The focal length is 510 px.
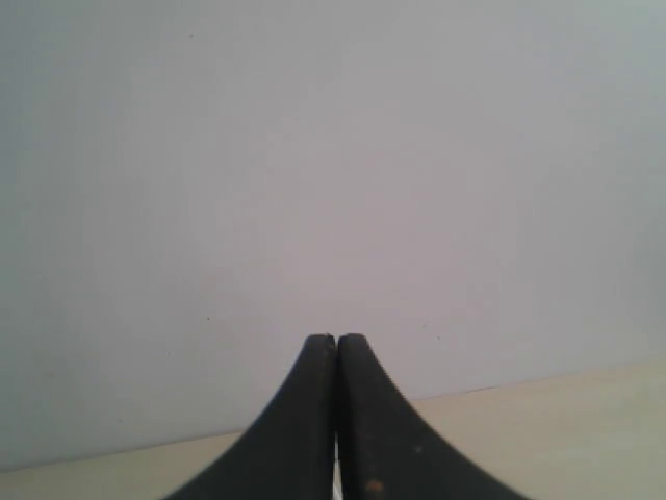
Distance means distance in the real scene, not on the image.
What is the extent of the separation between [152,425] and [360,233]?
1.342ft

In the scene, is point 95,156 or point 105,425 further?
point 105,425

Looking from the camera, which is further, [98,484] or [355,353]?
[98,484]

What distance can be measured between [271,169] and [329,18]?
0.197 m

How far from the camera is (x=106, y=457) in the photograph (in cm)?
74.3

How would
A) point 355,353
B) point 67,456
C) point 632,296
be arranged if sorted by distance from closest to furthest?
1. point 355,353
2. point 632,296
3. point 67,456

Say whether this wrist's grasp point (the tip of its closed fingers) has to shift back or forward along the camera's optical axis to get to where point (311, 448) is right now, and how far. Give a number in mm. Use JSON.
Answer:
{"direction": "back", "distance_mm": 47}

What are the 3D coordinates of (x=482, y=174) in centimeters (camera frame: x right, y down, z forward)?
(19.4, -6.9, 66.2)

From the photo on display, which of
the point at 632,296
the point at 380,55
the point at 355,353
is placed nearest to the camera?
the point at 355,353

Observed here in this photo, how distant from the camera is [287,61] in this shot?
636 millimetres

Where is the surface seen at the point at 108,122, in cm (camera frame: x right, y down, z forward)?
(-28.3, -13.4, 65.5)

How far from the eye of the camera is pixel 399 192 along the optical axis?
669 mm

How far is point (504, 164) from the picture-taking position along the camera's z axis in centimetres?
65.9

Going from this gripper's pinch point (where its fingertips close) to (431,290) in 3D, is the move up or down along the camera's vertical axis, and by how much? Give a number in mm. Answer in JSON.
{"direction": "down", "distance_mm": 50}

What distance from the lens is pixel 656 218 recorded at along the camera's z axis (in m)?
0.670

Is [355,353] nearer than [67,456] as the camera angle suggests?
Yes

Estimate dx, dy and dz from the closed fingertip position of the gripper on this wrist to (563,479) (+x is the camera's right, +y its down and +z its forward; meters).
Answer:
(0.222, 0.209, 0.380)

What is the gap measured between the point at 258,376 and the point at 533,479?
0.373 metres

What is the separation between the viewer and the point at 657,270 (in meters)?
0.685

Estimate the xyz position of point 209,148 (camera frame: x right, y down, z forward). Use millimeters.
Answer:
(-157, -102, 660)

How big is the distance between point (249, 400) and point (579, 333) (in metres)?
0.466

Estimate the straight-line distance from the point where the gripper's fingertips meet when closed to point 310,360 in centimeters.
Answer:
2.1

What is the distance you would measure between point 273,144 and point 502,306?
376 millimetres

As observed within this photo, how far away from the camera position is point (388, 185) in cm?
66.7

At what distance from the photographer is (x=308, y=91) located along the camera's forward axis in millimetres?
643

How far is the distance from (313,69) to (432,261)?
29.3 cm

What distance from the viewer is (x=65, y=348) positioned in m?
0.720
